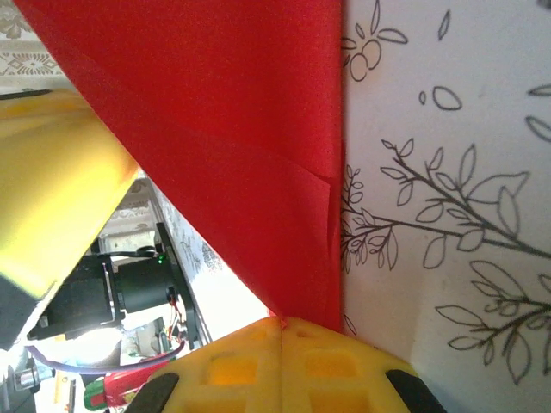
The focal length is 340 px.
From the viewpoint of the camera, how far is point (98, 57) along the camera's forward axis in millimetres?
70

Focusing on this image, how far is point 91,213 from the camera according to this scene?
75 mm

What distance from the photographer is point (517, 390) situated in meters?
0.046

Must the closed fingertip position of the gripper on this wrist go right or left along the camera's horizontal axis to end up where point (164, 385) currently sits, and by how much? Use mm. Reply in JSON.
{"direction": "left", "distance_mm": 22}

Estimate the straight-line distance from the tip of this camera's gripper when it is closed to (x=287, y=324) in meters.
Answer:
0.012

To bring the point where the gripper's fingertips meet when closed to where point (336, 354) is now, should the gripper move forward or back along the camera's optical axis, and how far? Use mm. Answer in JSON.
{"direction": "back", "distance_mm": 23}

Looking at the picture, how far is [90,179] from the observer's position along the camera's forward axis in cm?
7.3

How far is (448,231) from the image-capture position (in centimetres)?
5.1

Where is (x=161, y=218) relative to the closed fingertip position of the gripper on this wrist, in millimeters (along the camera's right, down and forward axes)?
(-177, -18, 411)

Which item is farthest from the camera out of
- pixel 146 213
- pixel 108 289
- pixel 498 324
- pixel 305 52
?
pixel 146 213

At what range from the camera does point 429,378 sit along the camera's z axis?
0.060 metres

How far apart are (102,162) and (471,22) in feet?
0.239

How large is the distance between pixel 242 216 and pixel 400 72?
0.154ft

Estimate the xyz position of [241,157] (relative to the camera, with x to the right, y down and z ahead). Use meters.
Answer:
(-0.008, -0.011, 0.078)

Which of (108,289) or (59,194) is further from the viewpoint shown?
(108,289)

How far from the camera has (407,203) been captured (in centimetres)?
5.8

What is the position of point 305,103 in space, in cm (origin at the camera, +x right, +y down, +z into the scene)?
(0.6, -2.1, 7.0)

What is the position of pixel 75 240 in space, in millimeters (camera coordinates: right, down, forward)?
(-46, 8, 75)

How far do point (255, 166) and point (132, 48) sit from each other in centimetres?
3.6

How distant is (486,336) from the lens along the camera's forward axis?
0.159 ft

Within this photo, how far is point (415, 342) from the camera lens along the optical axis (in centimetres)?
6.2

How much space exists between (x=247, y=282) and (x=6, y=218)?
5.5 centimetres

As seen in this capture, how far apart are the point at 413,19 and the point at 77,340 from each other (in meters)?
0.426

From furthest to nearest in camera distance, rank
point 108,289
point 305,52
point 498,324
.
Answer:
point 108,289 > point 305,52 > point 498,324

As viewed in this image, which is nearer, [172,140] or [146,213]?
[172,140]

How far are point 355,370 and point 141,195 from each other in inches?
27.48

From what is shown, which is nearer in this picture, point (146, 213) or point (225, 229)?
point (225, 229)
